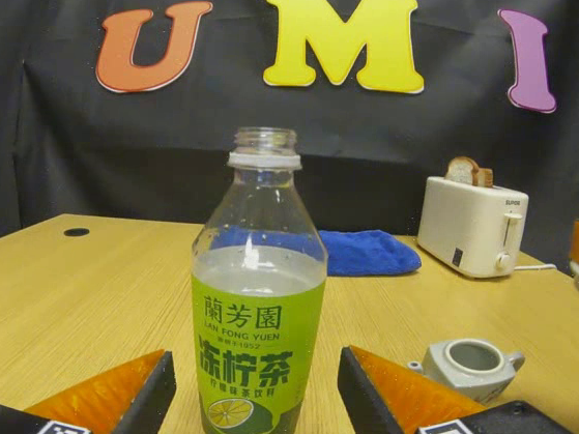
Operator: Tell me the depth offset from the point at x=70, y=384 to the point at x=431, y=10. [millimetres]
Robot: 373 millimeters
Operator: What's the camera's distance to the point at x=320, y=103? [millimetres]
Robot: 606 millimeters
Operator: Where along the depth axis is the point at x=504, y=295, counting from the camera? [millimetres]
Robot: 391 millimeters
Operator: Say the depth of the point at x=413, y=118. [millimetres]
Robot: 596 millimeters
Operator: Of the point at x=342, y=337 and the point at x=113, y=363, which has the smaller depth?
Robot: the point at x=113, y=363
